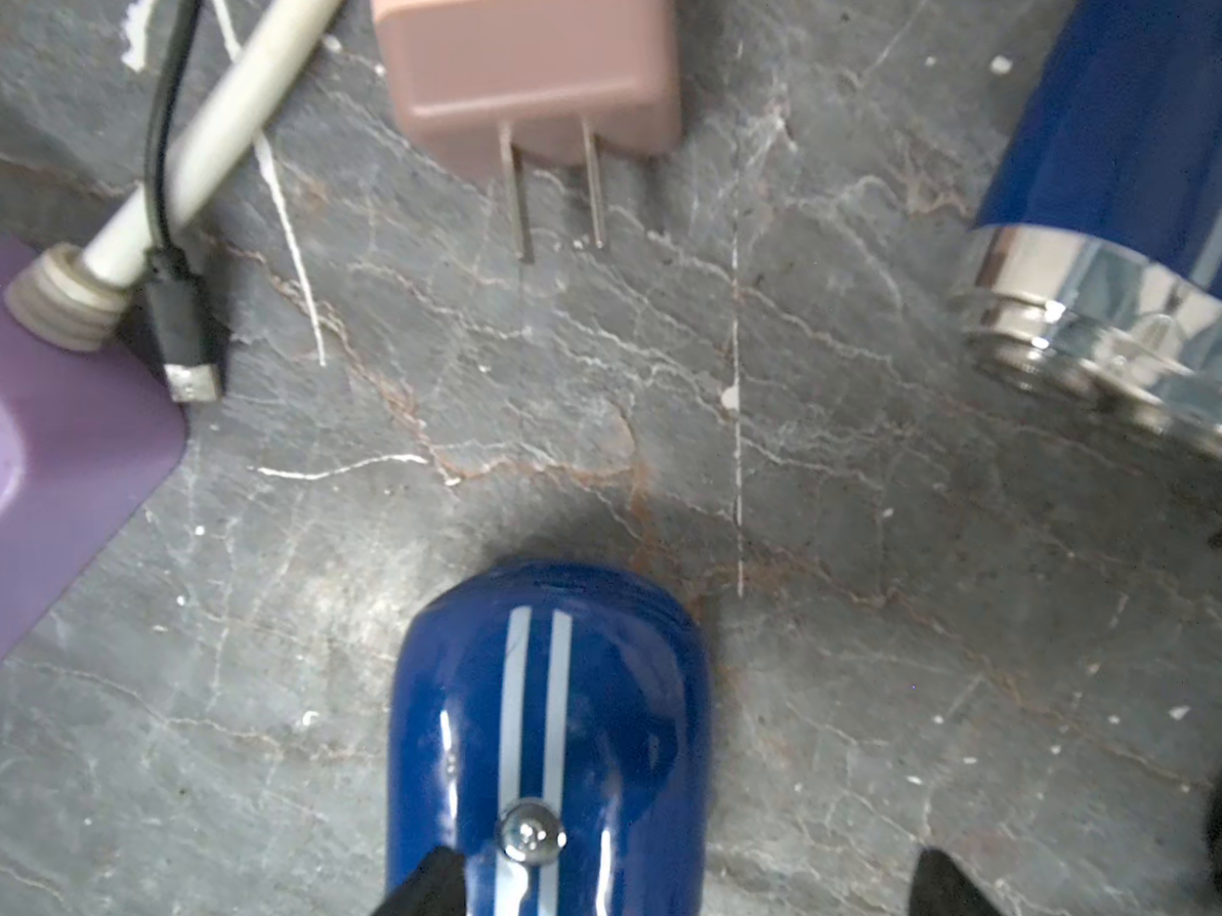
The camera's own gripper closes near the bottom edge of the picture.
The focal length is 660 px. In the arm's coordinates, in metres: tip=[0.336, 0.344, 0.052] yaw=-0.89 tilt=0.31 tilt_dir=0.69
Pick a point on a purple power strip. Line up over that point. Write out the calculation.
Purple power strip: at (49, 435)
Spot straight below the gripper: (700, 806)
Error right in the image ~ -0.099 m
Error up in the image ~ 0.059 m
Image right, in the arm's axes = (cos(yaw), sin(yaw)) = (cos(-0.89), sin(-0.89)) = (0.629, -0.777)
Image up, in the arm's axes = (-sin(yaw), cos(yaw)) = (0.777, 0.629)
Move = error right * image right + error up * image up = -0.099 * (0.629, -0.777) + 0.059 * (0.777, 0.629) = (-0.016, 0.114) m
Target = tip + move = (0.336, 0.344) + (-0.016, 0.114) = (0.320, 0.458) m
Length of the move = sqrt((-0.016)**2 + 0.114**2) = 0.115 m
Lined up to begin with (within 0.02 m)? 0.115 >= 0.02, so no
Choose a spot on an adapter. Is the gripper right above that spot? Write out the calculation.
Adapter: at (525, 16)
Spot straight below the gripper: (700, 806)
Error right in the image ~ -0.024 m
Error up in the image ~ 0.112 m
Image right, in the arm's axes = (cos(yaw), sin(yaw)) = (cos(-0.89), sin(-0.89)) = (0.629, -0.777)
Image up, in the arm's axes = (-sin(yaw), cos(yaw)) = (0.777, 0.629)
Move = error right * image right + error up * image up = -0.024 * (0.629, -0.777) + 0.112 * (0.777, 0.629) = (0.072, 0.089) m
Target = tip + move = (0.336, 0.344) + (0.072, 0.089) = (0.408, 0.433) m
Length of the move = sqrt(0.072**2 + 0.089**2) = 0.114 m
Lined up (within 0.02 m)? 0.114 >= 0.02, so no
